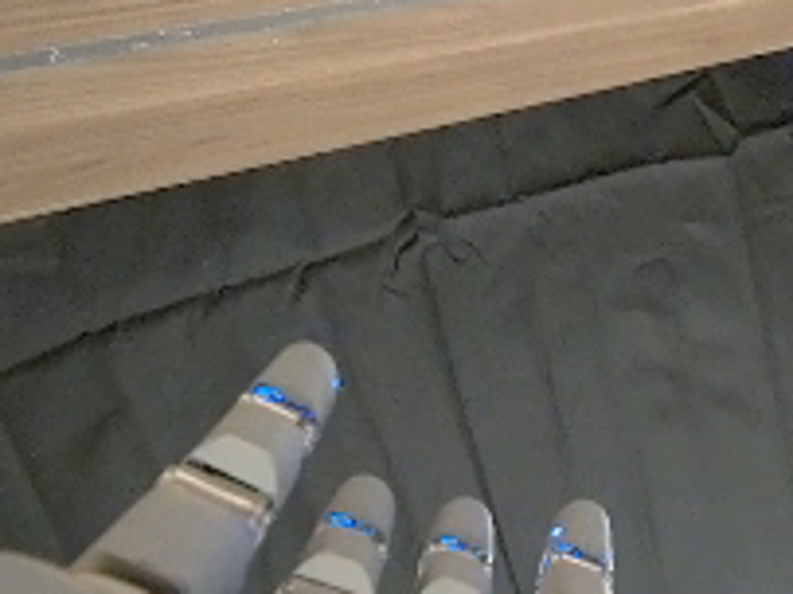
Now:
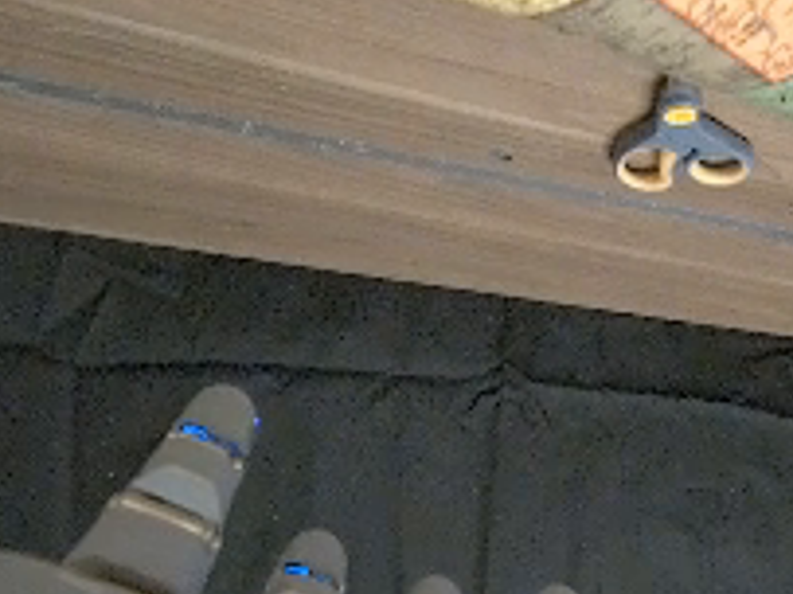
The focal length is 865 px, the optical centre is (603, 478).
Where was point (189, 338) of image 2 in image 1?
[85, 305]
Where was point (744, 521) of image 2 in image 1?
[698, 278]
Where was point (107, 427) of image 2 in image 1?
[43, 427]
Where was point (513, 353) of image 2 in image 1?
[418, 196]
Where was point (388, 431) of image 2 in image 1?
[323, 323]
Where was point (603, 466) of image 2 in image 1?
[546, 277]
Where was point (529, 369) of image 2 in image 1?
[440, 206]
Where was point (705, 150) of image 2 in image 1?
out of view
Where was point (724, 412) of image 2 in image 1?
[646, 175]
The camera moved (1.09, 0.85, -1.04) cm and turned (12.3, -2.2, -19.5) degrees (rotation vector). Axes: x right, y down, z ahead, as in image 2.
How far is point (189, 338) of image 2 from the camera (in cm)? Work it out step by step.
In image 1: (85, 305)
Lens distortion: small, but non-square pixels can throw off triangulation
Estimated depth ≈ 79.2 cm
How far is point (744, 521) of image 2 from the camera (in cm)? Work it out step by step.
In image 1: (698, 278)
Lens distortion: small, but non-square pixels can throw off triangulation
Estimated depth ≈ 106.7 cm
